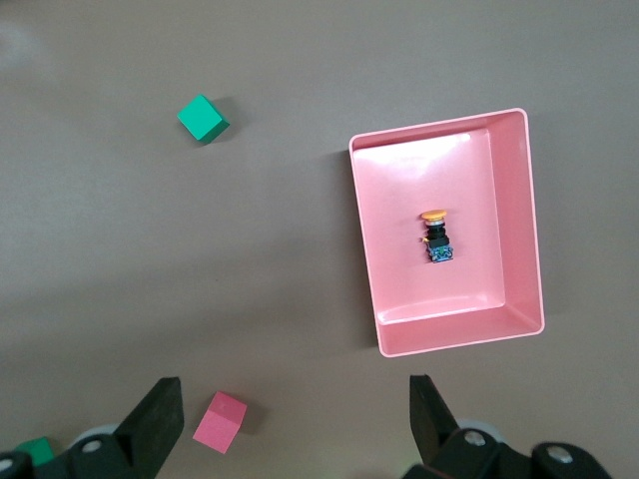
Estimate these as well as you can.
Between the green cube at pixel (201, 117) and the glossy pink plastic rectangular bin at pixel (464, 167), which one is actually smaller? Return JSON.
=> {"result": "green cube"}
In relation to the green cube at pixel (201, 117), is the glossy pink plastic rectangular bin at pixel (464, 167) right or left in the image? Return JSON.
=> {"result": "right"}
